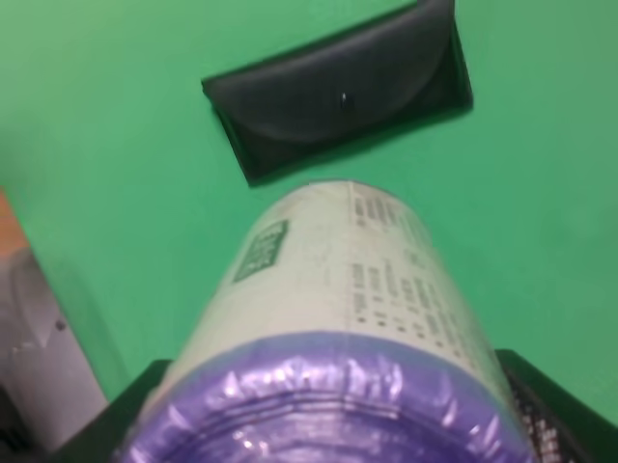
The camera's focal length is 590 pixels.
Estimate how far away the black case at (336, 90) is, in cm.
37.8
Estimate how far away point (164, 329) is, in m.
0.413
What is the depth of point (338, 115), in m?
0.372
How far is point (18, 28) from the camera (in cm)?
44.2
